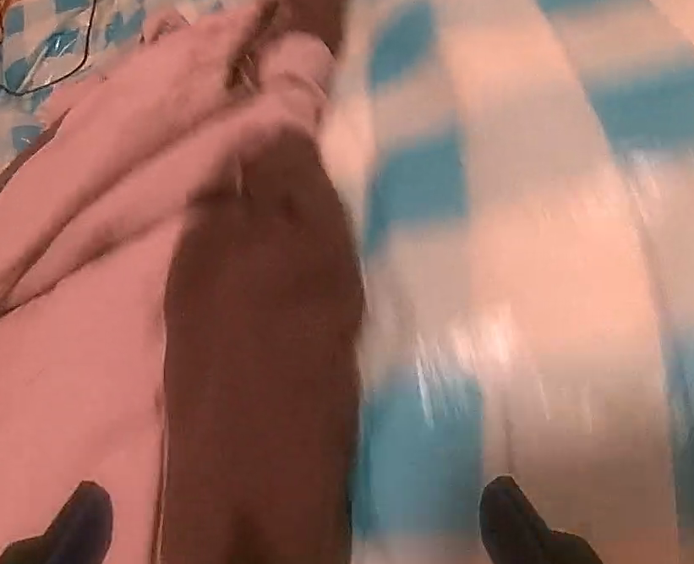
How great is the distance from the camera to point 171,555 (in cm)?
16.3

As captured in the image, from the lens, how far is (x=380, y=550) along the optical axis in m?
0.150

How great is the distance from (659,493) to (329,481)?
10.7 cm

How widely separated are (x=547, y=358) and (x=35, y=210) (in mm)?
363

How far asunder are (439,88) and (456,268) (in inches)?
3.92

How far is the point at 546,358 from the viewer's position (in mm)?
150

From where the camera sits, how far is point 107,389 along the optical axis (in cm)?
24.1

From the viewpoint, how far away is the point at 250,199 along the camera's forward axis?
0.779 feet

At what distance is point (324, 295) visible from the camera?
0.203m

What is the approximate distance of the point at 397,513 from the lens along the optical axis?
15.4 centimetres

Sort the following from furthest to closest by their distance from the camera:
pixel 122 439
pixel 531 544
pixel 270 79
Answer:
pixel 270 79
pixel 122 439
pixel 531 544

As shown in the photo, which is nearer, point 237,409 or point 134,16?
point 237,409

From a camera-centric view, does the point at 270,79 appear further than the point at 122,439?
Yes

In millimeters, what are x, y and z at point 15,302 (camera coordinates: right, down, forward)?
(-291, 11, 392)

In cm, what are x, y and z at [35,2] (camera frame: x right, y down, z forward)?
(-49.2, -48.5, 65.3)

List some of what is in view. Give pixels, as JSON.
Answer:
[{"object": "cable", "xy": [92, 11]}]

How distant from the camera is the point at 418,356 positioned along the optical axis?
0.178 metres

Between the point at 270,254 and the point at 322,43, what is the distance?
0.170m
